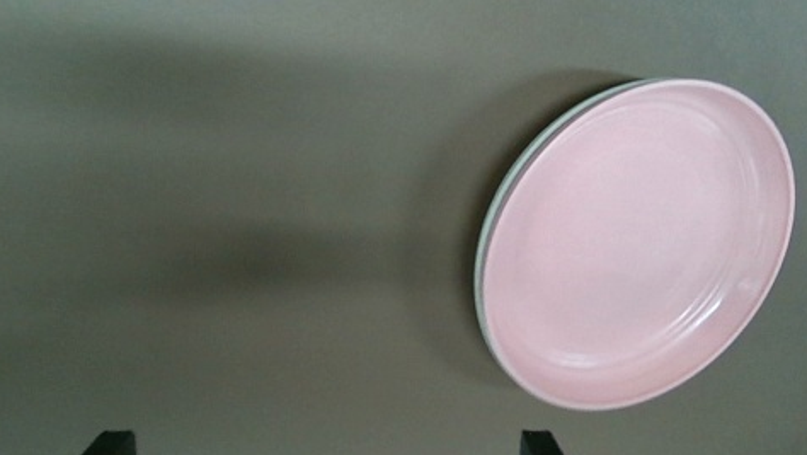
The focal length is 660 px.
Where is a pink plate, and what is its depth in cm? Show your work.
Pixel: (635, 236)
Endpoints: (505, 369), (761, 112)
Apparent span = √((761 - 505)² + (369 - 112)²) = 363 px
Actual span ≈ 19.9 cm
Distance from the camera = focal length × actual span / apparent span = 660 × 19.9 / 363 = 36.2 cm
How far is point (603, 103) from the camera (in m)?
0.331
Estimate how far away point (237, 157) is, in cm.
31.5
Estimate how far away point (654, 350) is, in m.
0.411
